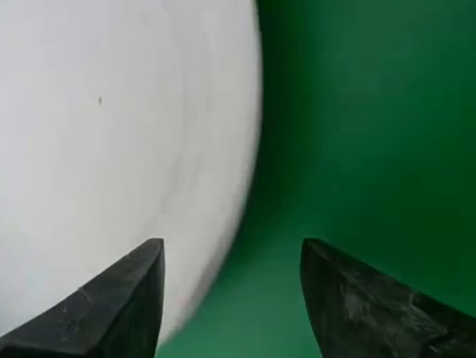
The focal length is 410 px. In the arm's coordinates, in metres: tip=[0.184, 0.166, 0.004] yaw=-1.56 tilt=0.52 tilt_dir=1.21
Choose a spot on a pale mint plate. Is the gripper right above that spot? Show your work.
Pale mint plate: pixel (47, 128)
Going straight down, the gripper lands at: (281, 222)
Gap right in the picture ≈ -0.103 m
Gap up in the picture ≈ 0.031 m
Picture right, in the arm's axes = (cos(yaw), sin(yaw)) = (cos(-1.56), sin(-1.56)) = (0.011, -1.000)
Picture up, in the arm's axes = (-sin(yaw), cos(yaw)) = (1.000, 0.011)
Move = gap right × picture right + gap up × picture up = -0.103 × (0.011, -1.000) + 0.031 × (1.000, 0.011) = (0.030, 0.103) m
New position = tip + move = (0.184, 0.166) + (0.030, 0.103) = (0.214, 0.269) m
Length of the move = √(0.030² + 0.103²) = 0.107 m
Lined up (within 0.02 m)? 0.107 ≥ 0.02, so no
